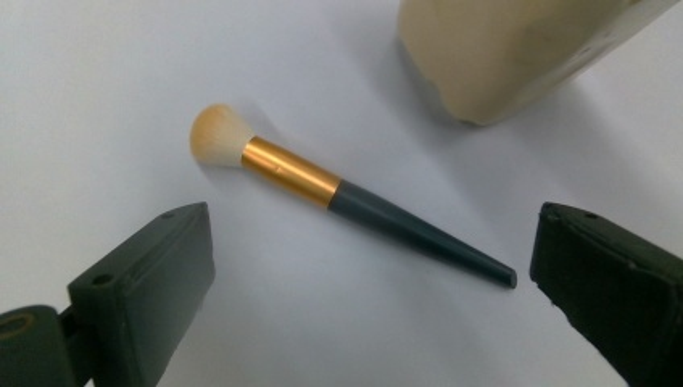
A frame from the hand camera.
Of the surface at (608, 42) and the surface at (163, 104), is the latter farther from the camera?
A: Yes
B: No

A

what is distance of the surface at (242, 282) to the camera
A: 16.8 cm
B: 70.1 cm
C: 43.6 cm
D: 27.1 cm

A

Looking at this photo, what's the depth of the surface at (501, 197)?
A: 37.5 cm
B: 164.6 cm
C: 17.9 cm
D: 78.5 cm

C

